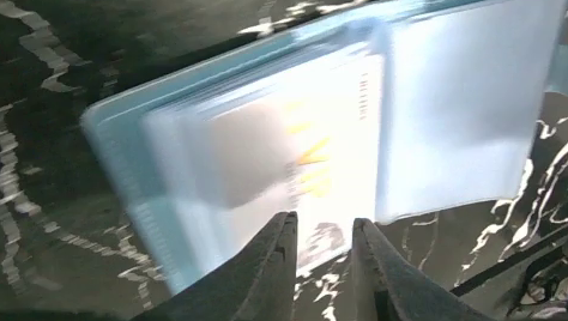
Q1. Find the depth of the spot at column 230, row 292.
A1. approximately 0.089 m

Q2. How far into the scene is the spot at column 144, row 301, counting from the camera?
A2. approximately 0.191 m

Q3. Give me the depth of the spot at column 243, row 4.
A3. approximately 0.134 m

Q4. Which is closest to the camera between the spot at column 60, row 265 and the spot at column 62, row 157?
A4. the spot at column 62, row 157

Q5. Let me know the depth of the spot at column 514, row 17.
A5. approximately 0.155 m

Q6. Can you tell how far the spot at column 326, row 95 is from the camera?
A6. approximately 0.147 m

